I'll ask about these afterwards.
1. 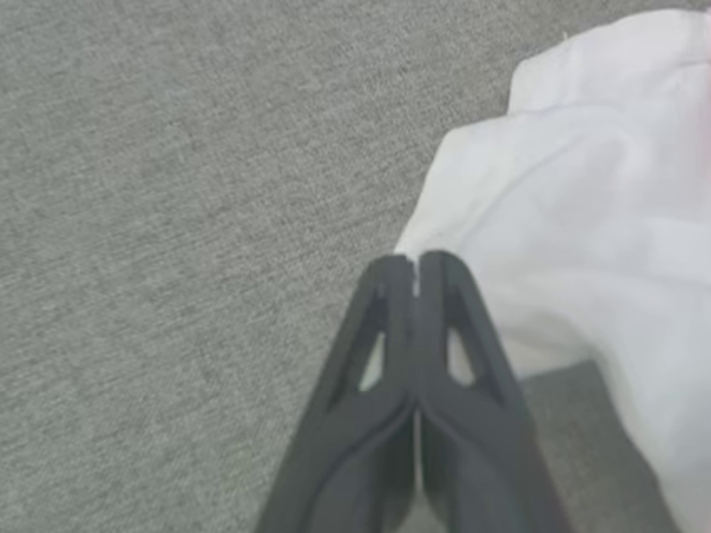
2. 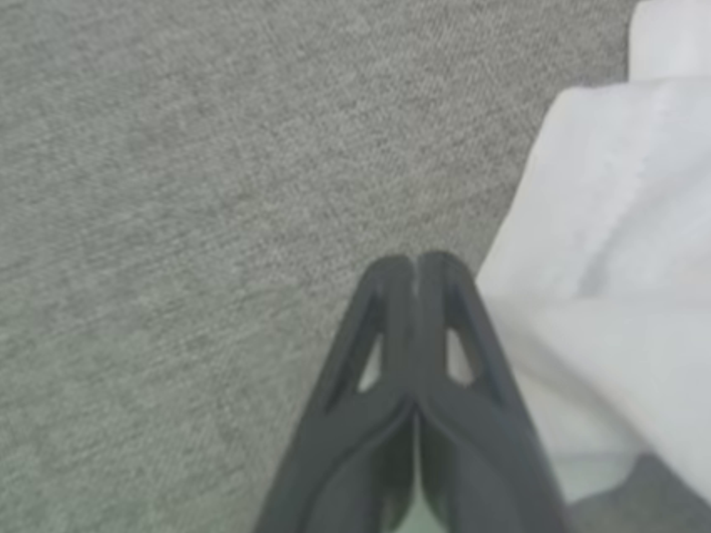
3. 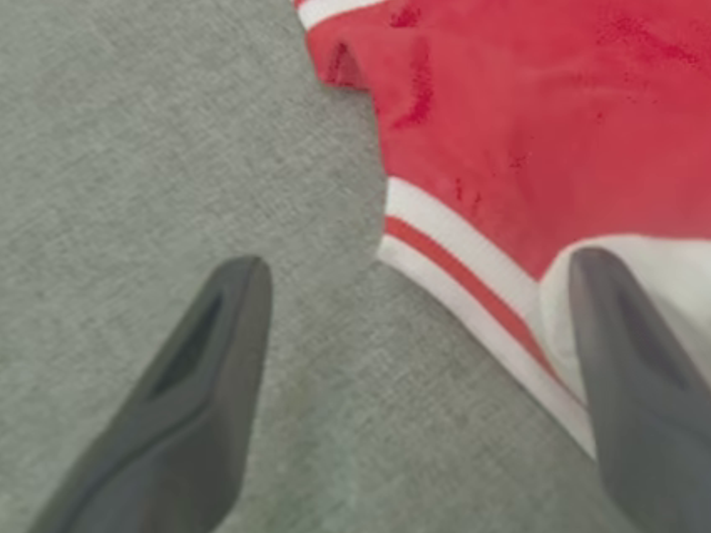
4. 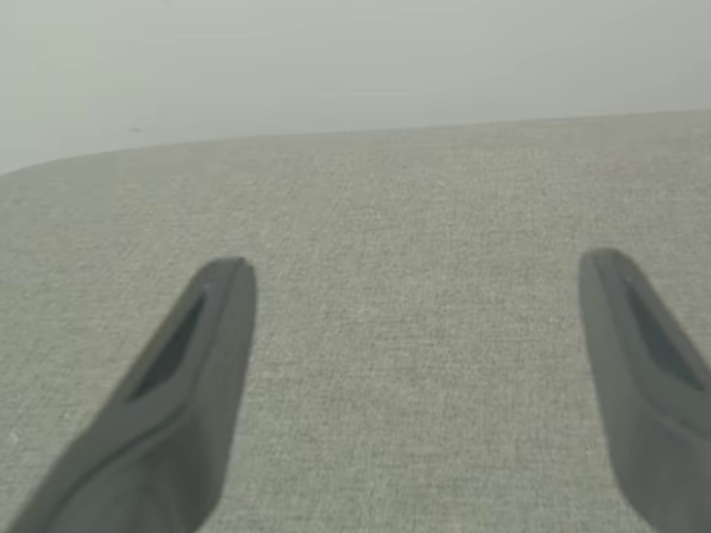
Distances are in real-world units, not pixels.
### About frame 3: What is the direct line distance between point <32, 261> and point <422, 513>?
~102 mm.

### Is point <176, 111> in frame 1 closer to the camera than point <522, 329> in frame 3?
No.

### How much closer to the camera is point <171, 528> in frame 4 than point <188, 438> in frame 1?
84 mm.

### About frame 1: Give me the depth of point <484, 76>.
~202 mm.

